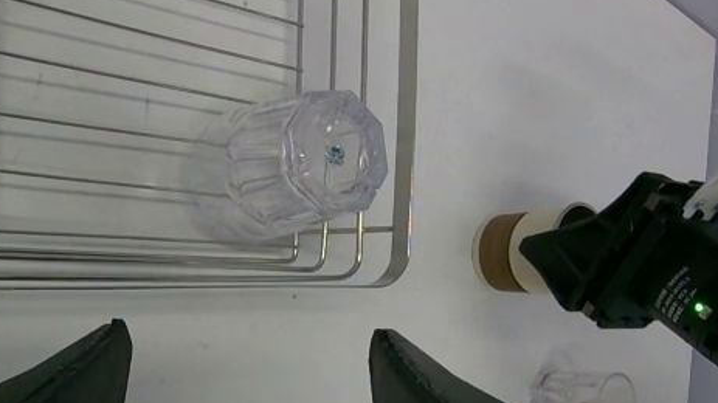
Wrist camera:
fingertips to the dish rack at pixel column 6, row 62: 26.6 cm.
